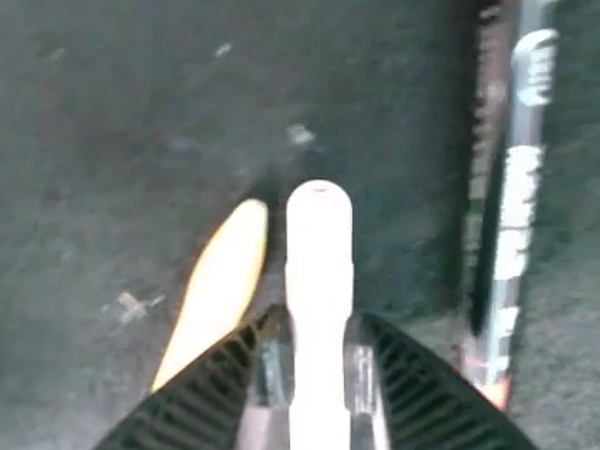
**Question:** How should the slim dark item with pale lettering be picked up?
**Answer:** Gently, across its narrow width.

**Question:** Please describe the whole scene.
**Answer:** A gripper with dark, ridged jaws reaches in from the bottom of the photo, with a bright white elongated object between them. A pale yellowish tapered object lies to the left, and a slim dark object with white markings lies to the right. The surface below is dark and speckled with small pale marks.

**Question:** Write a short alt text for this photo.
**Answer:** A blurry close-up of a gripper above a dark surface with a few long, thin objects on view.

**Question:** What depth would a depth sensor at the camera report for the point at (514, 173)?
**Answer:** The distance from the camera to the point at (514, 173) is 4.4 inches.

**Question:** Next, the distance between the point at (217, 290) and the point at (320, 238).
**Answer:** The point at (217, 290) and the point at (320, 238) are 0.9 inches apart.

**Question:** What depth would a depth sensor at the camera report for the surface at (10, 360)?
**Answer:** Along the camera's viewing axis, the surface at (10, 360) is 5.9 inches out.

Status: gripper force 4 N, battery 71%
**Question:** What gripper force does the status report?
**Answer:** The reported gripper force is 4 N.

